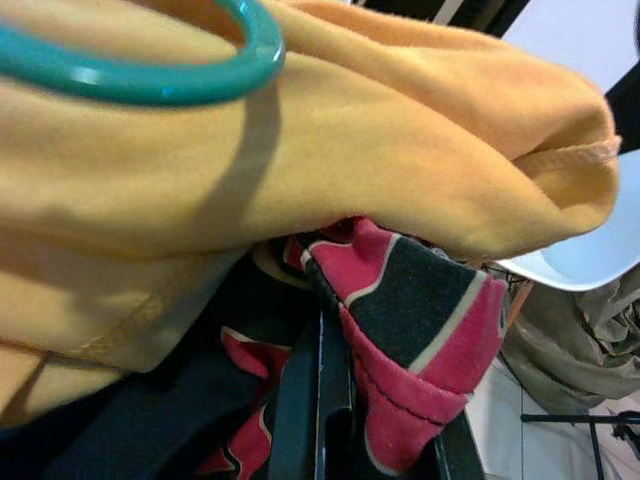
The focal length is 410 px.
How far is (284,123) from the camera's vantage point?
7.7cm

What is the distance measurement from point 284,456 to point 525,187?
0.072m

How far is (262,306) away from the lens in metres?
0.101

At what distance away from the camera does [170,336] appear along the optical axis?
4.03 inches

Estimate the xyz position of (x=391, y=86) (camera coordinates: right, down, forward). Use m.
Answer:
(0.015, -0.033, 0.087)

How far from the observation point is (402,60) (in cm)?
8.7

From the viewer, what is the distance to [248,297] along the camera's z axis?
0.100 meters

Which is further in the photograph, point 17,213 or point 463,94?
point 463,94

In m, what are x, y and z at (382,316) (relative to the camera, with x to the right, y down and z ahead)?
(0.009, 0.013, 0.065)

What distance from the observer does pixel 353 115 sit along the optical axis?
8.2cm

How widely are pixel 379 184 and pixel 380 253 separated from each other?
18mm

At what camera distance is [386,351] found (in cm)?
6.1

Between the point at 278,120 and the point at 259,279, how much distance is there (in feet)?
0.132

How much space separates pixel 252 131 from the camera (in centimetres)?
7.4

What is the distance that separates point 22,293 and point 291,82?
0.221 ft

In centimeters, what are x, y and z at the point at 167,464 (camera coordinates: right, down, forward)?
(-4.0, 5.8, 10.3)

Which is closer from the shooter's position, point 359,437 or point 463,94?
point 359,437

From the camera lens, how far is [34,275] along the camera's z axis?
0.080 m

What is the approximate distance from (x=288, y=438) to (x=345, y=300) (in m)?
0.023
